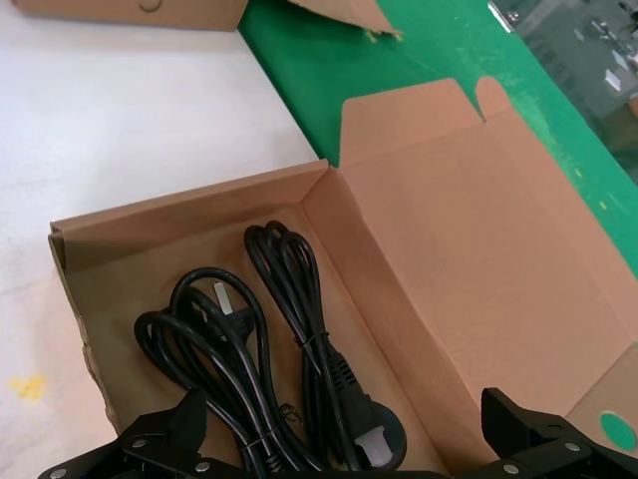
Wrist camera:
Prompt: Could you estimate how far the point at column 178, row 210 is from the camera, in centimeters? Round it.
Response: I'd estimate 22 centimeters.

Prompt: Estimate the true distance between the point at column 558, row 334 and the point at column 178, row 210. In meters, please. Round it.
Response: Approximately 0.28 meters.

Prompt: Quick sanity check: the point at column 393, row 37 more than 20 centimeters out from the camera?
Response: yes

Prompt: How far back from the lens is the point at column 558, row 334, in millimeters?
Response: Roughly 293 millimeters from the viewpoint.

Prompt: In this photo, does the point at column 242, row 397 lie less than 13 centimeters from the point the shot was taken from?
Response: no

